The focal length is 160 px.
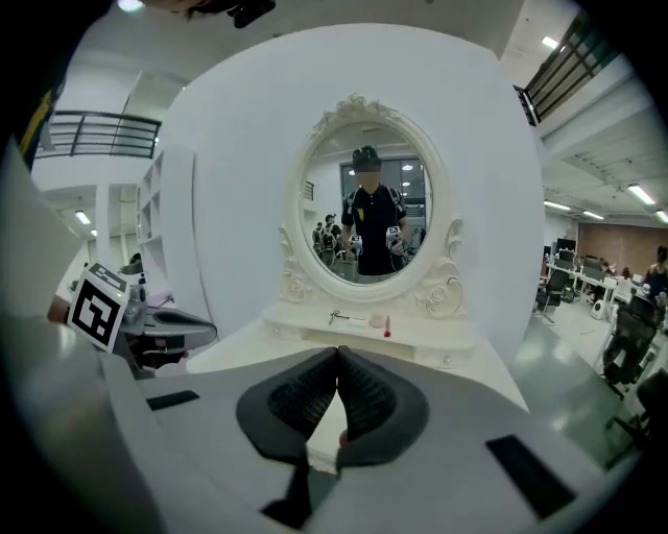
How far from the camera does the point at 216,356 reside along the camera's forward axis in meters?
0.417

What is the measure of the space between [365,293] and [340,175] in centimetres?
42.1

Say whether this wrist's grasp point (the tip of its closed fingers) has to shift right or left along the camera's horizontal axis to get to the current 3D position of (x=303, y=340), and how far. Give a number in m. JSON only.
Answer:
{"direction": "left", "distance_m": 0.118}

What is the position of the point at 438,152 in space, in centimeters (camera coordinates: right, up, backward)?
(29.6, 33.9, -35.3)

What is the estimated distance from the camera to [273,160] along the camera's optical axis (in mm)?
568

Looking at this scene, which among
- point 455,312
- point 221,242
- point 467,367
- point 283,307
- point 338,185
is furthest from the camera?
point 221,242

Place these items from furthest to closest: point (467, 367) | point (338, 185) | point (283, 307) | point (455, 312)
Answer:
point (283, 307) > point (338, 185) > point (455, 312) > point (467, 367)

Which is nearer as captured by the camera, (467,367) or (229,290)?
(467,367)

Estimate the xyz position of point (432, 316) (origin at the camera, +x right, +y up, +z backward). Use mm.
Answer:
(308, -155, -457)

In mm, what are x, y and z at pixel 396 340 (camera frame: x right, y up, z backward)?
(159, -196, -394)

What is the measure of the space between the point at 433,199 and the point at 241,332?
0.844 metres

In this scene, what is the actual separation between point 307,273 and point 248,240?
1.259 feet

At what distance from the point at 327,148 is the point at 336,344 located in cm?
70.3

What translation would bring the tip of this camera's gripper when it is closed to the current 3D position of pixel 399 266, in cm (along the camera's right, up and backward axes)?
(21.2, 6.0, -39.8)

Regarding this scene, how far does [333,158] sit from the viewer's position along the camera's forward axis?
503mm

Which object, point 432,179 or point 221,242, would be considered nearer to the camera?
point 432,179

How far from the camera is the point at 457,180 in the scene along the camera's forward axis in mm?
365

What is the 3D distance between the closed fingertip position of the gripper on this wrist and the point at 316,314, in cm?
46.0

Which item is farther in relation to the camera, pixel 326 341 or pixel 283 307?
pixel 283 307

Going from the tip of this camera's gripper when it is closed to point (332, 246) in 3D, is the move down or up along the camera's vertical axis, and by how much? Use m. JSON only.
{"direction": "up", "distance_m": 0.134}

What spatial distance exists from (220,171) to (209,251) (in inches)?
20.81

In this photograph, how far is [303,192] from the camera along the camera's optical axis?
56.5 centimetres

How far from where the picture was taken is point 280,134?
53.1cm

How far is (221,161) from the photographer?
706 mm

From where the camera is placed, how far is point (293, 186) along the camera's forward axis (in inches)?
21.61

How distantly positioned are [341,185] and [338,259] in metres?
0.267

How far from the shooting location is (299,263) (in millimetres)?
595
